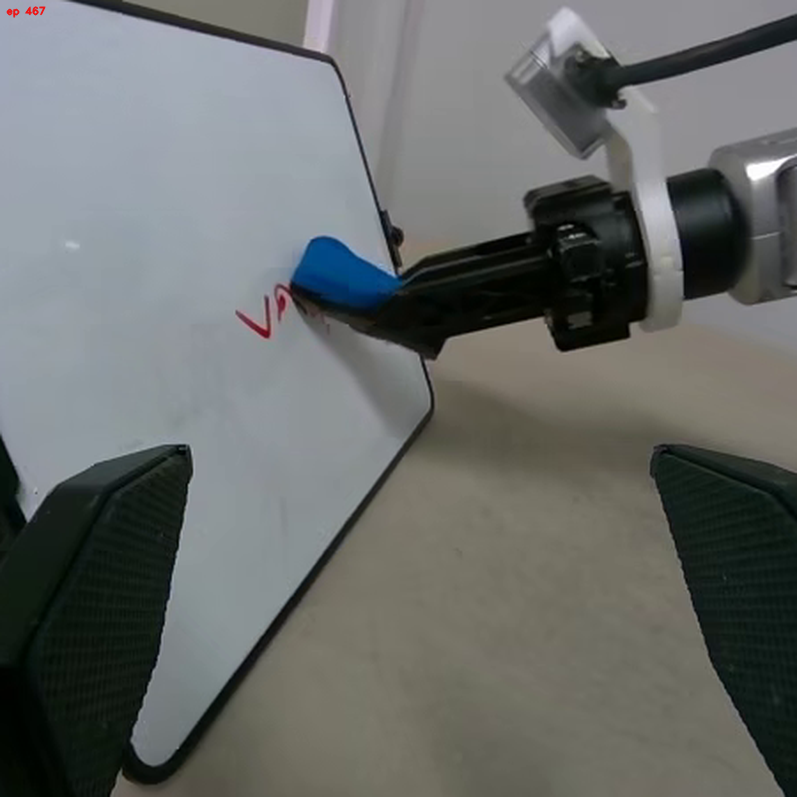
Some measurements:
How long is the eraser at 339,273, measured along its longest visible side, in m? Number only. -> 0.039
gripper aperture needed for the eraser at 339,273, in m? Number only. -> 0.022
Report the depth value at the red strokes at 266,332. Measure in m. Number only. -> 0.260
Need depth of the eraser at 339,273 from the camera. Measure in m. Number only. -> 0.276
